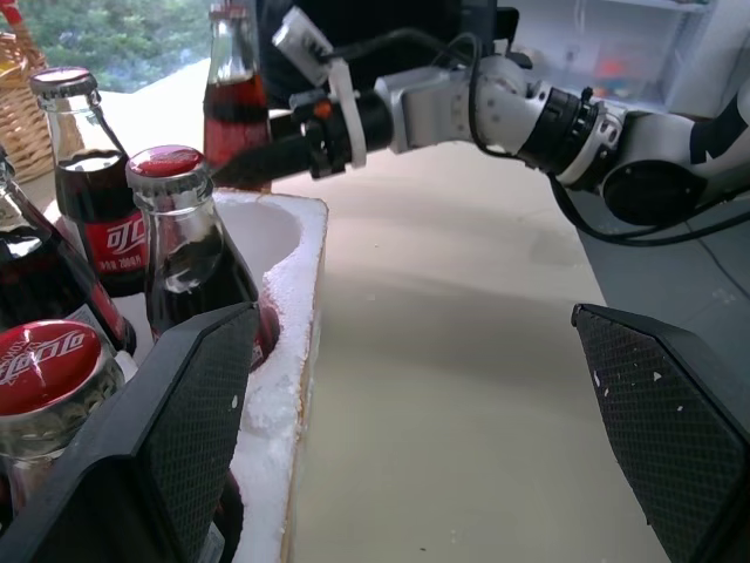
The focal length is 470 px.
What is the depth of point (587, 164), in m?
0.335
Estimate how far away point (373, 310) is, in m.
0.355
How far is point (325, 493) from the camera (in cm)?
24.9
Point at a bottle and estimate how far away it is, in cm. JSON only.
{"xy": [102, 219], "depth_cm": 23.9}
